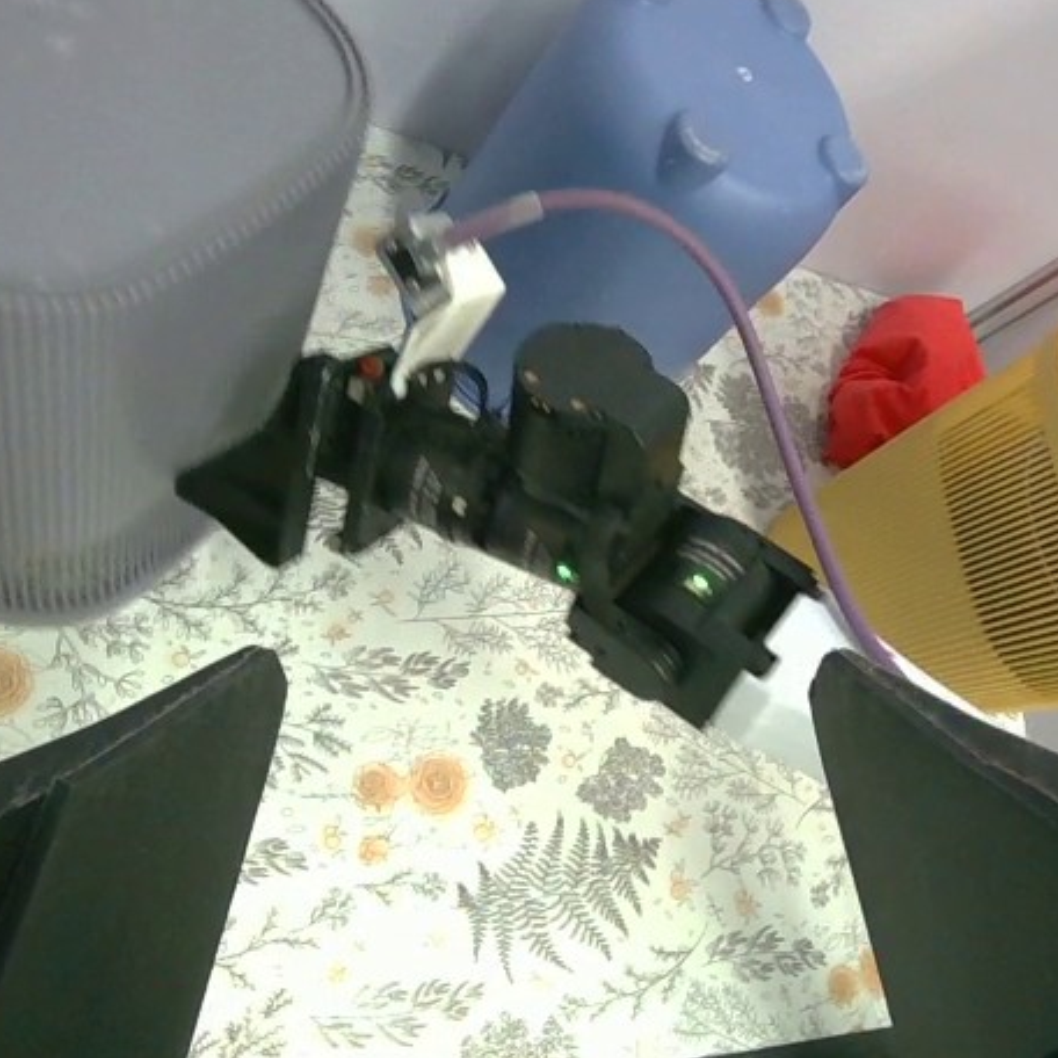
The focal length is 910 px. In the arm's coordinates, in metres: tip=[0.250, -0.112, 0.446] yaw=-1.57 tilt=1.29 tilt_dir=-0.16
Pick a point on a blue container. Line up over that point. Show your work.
Blue container: pixel (687, 100)
Where the gripper would land: (187, 835)
Offset right in the picture ≈ 0.166 m
Offset up in the picture ≈ 0.370 m
Picture right, in the arm's axes = (cos(yaw), sin(yaw)) = (cos(-1.57), sin(-1.57)) = (0.001, -1.000)
Picture up, in the arm's axes = (-sin(yaw), cos(yaw)) = (1.000, 0.001)
Move = offset right * picture right + offset up * picture up = 0.166 * (0.001, -1.000) + 0.370 * (1.000, 0.001) = (0.370, -0.166) m
Target = tip + move = (0.250, -0.112) + (0.370, -0.166) = (0.620, -0.278) m
Length of the move = sqrt(0.370^2 + (-0.166)^2) = 0.406 m
Lined up to begin with (within 0.02 m)? 0.406 >= 0.02, so no
